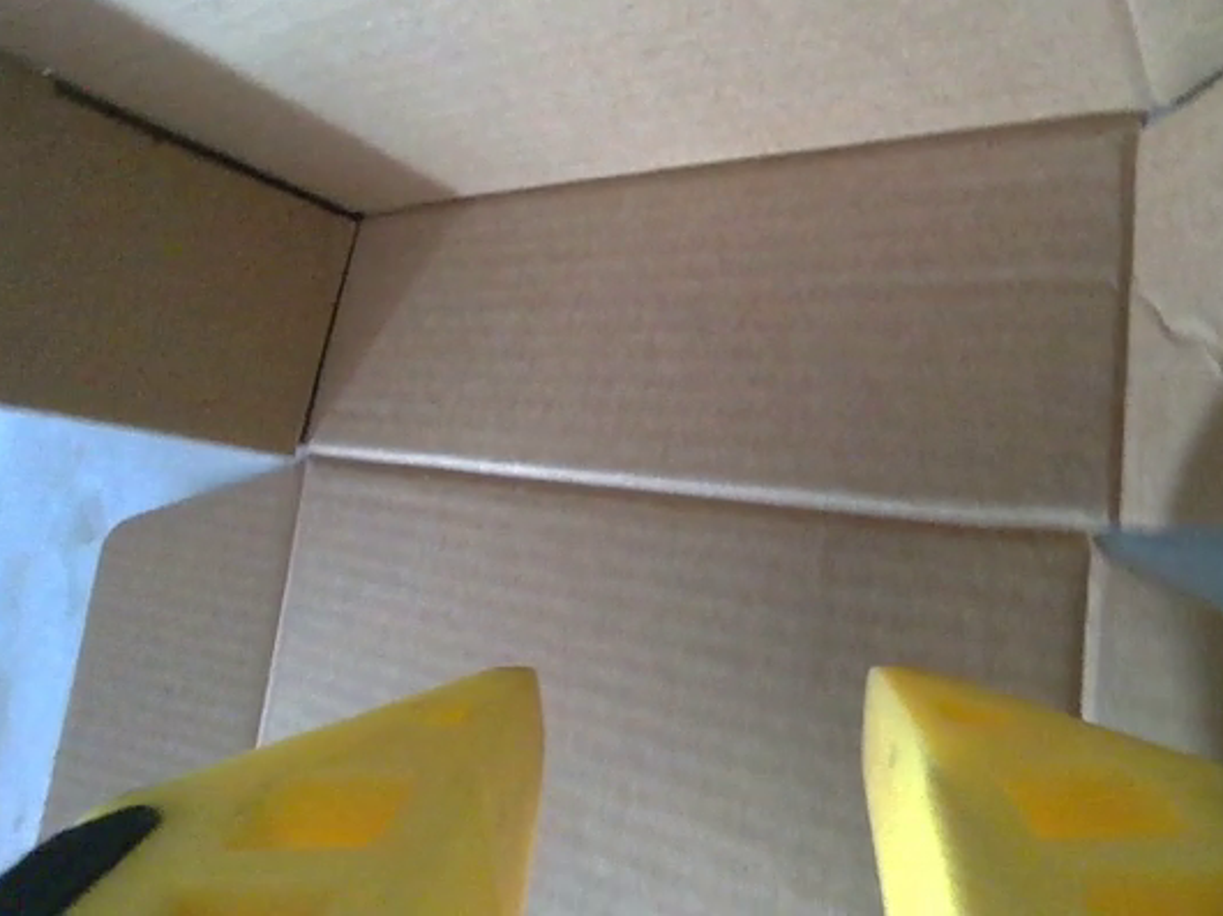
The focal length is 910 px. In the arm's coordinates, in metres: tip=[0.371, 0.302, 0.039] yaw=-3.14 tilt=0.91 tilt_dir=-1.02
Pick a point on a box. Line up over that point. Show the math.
Box: at (1004, 229)
Spot straight below the gripper: (811, 701)
Gap right in the image ≈ 0.029 m
Gap up in the image ≈ 0.055 m
Image right, in the arm's axes = (cos(yaw), sin(yaw)) = (cos(-3.14), sin(-3.14)) = (-1.000, -0.002)
Image up, in the arm's axes = (-sin(yaw), cos(yaw)) = (0.002, -1.000)
Move = gap right × image right + gap up × image up = 0.029 × (-1.000, -0.002) + 0.055 × (0.002, -1.000) = (-0.029, -0.055) m
Target = tip + move = (0.371, 0.302) + (-0.029, -0.055) = (0.342, 0.247) m
Length of the move = √((-0.029)² + (-0.055)²) = 0.062 m
Already lined up (within 0.02 m)? 0.062 ≥ 0.02, so no
